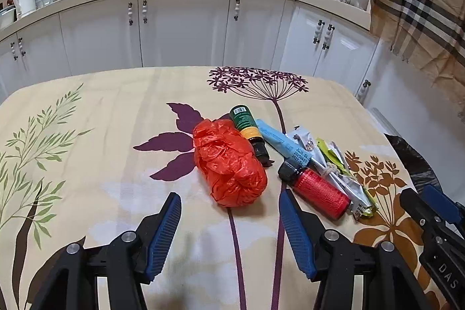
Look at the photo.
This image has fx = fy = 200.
Input: I need the width of the red plastic bag at pixel (236, 179). Use a full sentence.
Output: The real-world width of the red plastic bag at pixel (236, 179) is close to 4.2 cm.
Input: Tell me the actual length of the red plastic bag at pixel (236, 179). Use a full sentence.
Output: From one end to the other, the red plastic bag at pixel (236, 179) is roughly 7.4 cm.
Input: Estimate how far from the lens the red bottle at pixel (329, 200) is. Use a full sentence.
Output: Along the camera's viewing axis, the red bottle at pixel (329, 200) is 15.0 cm out.
